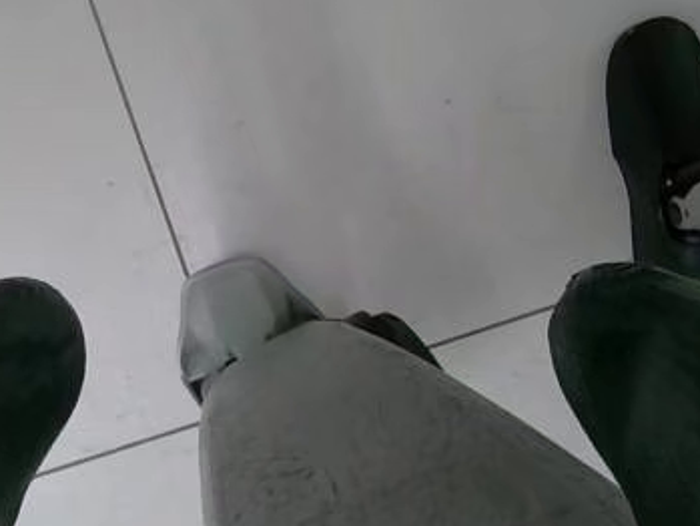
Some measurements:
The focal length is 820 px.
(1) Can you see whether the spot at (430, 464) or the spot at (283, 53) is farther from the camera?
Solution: the spot at (283, 53)
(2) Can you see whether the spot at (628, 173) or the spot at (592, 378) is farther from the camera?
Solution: the spot at (628, 173)
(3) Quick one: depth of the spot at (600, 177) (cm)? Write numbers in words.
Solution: sixty-one centimetres
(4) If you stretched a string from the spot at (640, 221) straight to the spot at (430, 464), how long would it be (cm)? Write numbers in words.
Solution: fifty centimetres
